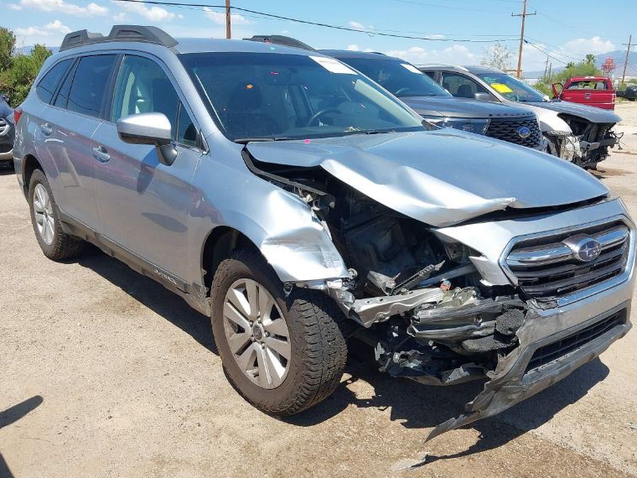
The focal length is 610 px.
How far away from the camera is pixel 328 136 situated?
3711 millimetres

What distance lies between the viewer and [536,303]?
8.74ft

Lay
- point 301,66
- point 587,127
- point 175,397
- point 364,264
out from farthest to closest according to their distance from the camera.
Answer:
point 587,127, point 301,66, point 175,397, point 364,264

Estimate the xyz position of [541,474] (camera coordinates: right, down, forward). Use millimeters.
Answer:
(1061, 1121, 2875)

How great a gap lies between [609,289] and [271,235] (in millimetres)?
1694

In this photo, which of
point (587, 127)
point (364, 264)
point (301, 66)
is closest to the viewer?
point (364, 264)

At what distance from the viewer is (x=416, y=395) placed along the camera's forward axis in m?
3.55

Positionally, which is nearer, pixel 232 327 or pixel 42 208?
pixel 232 327

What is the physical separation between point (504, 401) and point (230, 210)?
160 centimetres

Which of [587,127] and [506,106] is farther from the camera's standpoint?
[587,127]

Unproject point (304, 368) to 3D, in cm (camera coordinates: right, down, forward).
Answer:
(-7, 62, 293)

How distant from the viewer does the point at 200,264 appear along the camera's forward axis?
137 inches

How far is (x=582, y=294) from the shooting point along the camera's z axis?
2.87 metres

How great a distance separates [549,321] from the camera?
105 inches

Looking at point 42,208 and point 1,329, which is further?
point 42,208

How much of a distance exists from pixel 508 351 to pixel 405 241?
2.42 feet

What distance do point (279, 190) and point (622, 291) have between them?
181 centimetres

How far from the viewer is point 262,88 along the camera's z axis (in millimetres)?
3917

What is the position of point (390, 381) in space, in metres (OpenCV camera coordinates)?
(0.44, 0.87, 3.69)

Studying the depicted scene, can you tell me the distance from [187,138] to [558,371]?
2370mm

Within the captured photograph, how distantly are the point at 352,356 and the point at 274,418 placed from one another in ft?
2.36

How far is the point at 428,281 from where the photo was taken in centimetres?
278

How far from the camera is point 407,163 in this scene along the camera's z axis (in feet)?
9.90
